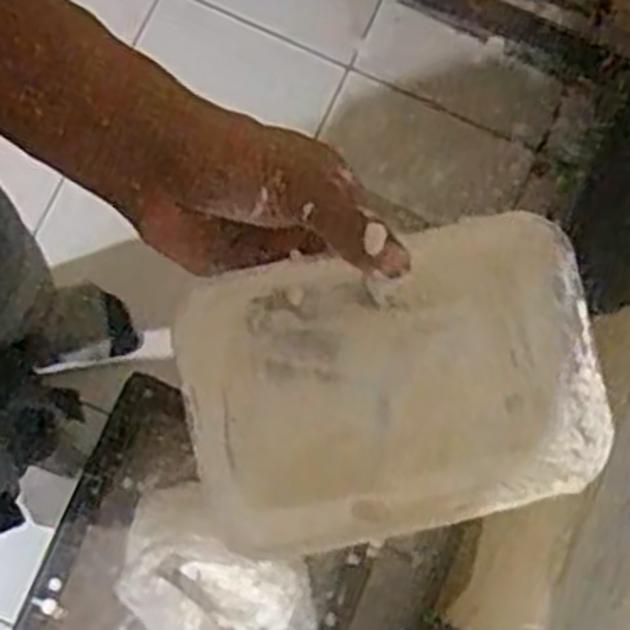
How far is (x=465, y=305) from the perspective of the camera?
47.1 centimetres

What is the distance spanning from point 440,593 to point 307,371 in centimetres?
94.0

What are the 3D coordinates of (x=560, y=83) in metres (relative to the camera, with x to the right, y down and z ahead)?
(0.342, -0.324, 1.434)

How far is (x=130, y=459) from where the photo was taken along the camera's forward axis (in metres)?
0.994

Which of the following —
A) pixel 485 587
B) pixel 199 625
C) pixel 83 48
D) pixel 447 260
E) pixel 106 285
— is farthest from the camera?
pixel 106 285

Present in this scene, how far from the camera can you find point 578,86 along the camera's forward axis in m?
1.423

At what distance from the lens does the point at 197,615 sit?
93.8cm

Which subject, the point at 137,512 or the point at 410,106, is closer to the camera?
the point at 137,512

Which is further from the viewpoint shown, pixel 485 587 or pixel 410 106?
pixel 410 106

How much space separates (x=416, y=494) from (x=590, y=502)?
0.498 m

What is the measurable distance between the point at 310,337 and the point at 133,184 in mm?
106

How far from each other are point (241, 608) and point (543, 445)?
56.8 centimetres

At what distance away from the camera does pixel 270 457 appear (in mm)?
476

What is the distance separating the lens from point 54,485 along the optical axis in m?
1.300

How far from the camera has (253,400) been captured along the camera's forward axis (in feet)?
1.541

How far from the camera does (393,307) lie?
0.469 meters

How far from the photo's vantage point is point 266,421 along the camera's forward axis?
473 mm

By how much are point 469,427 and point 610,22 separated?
1.023 metres

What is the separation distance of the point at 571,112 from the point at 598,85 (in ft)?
0.164

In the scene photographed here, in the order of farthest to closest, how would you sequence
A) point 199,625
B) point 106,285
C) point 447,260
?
point 106,285 → point 199,625 → point 447,260

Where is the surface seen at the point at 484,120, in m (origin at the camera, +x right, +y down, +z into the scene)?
(0.246, -0.284, 1.489)

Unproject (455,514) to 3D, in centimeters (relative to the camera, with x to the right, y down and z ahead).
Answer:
(5.7, 8.1, 42.9)
